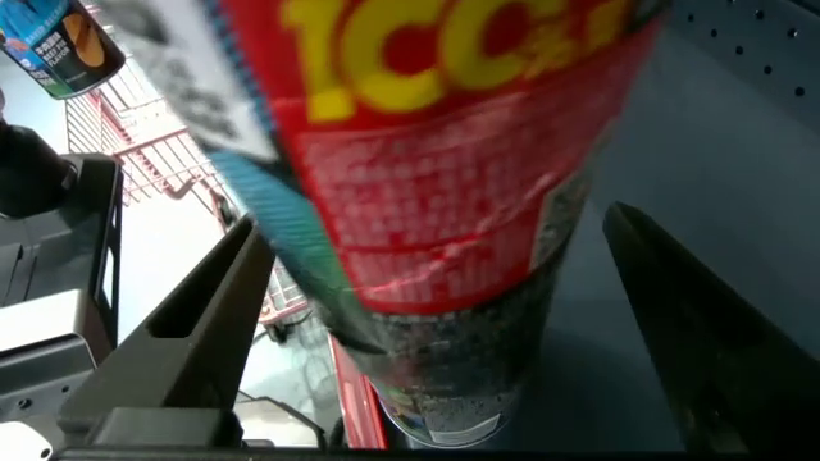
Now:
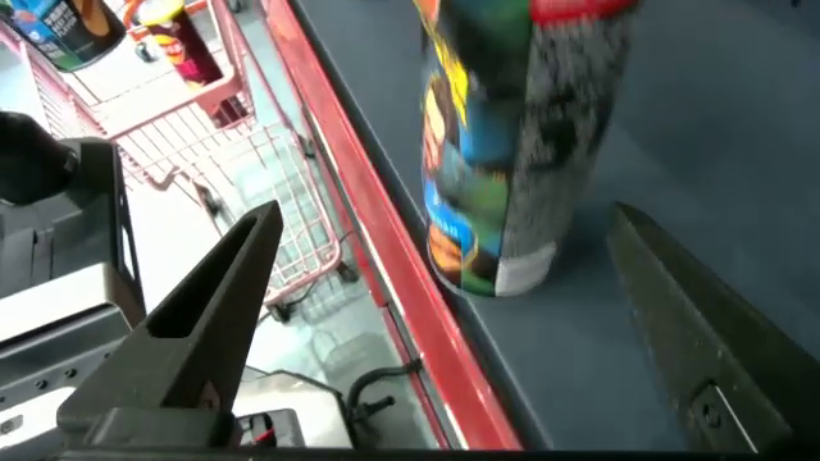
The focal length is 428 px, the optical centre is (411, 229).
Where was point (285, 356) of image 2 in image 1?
[274, 380]
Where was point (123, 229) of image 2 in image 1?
[109, 252]
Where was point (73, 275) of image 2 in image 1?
[46, 300]
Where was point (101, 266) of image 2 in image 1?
[76, 293]
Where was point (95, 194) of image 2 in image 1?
[88, 213]
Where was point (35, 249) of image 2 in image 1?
[17, 265]
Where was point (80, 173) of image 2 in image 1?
[77, 190]
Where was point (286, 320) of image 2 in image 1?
[282, 341]
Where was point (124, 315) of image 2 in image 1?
[90, 348]
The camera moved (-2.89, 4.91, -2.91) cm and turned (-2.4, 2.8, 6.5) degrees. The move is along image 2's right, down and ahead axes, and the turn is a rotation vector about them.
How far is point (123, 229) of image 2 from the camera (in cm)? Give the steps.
Match in image 1: (109, 252)
Lens distortion: small
Without the rotation = (109, 252) rotated by (2.4, -2.8, -6.5) degrees = (81, 271)
Shift in x = 81 - 123 = -42 px
Pixels from centre = 81 - 411 = -330 px
Depth = (focal length * move right - pixels from centre * move ahead) / shift = (428 * (-2.89) - (-330) * (-2.91)) / (-42) = (-1236.92 - 960.3) / (-42) = -2197.22 / (-42) = 52.3 cm
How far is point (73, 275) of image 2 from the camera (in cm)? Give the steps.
Match in image 1: (46, 300)
Lens distortion: small
Without the rotation = (46, 300) rotated by (2.4, -2.8, -6.5) degrees = (22, 328)
Shift in y = 328 - 275 = 53 px
Pixels from centre = 328 - 229 = 99 px
Depth = (focal length * move down - pixels from centre * move ahead) / shift = (428 * 4.91 - 99 * (-2.91)) / 53 = (2101.48 - (-288.09)) / 53 = 2389.57 / 53 = 45.1 cm
